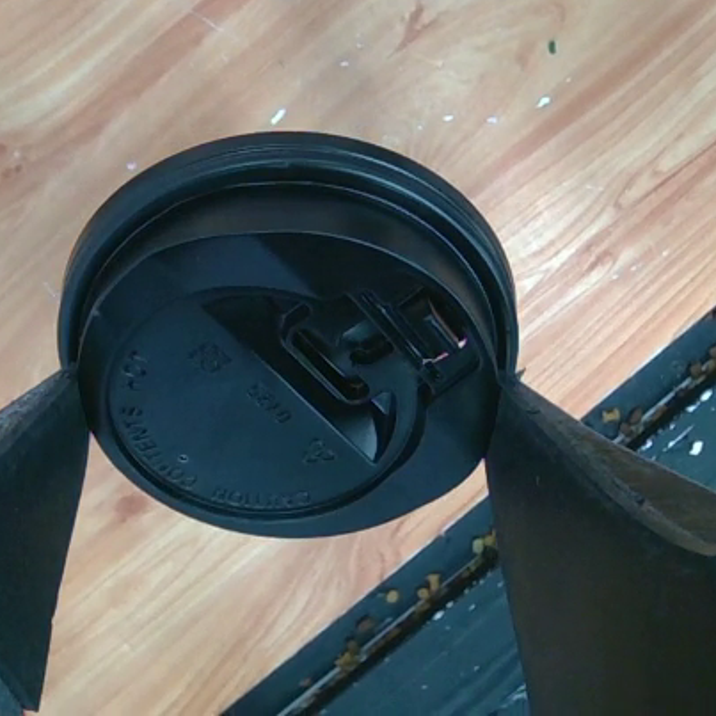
(1) What's the minimum gripper opening that fits around the black lid near [290, 333]?
1. 3.2 in
2. 1.9 in
Solution: 1
(2) What depth would a depth sensor at the camera report for the black lid near [290, 333]?
1. 2.5 in
2. 5.1 in
Solution: 2
